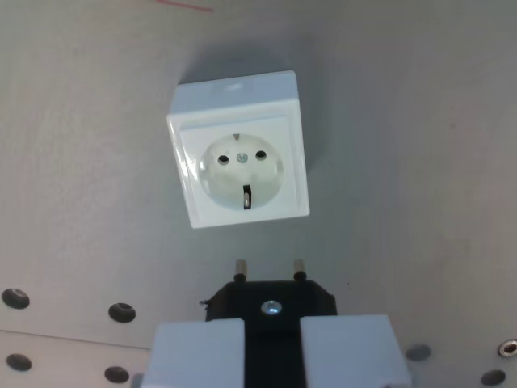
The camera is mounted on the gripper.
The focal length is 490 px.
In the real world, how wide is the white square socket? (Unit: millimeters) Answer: Just about 59 millimeters.
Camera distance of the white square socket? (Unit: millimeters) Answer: It's 221 millimeters away.
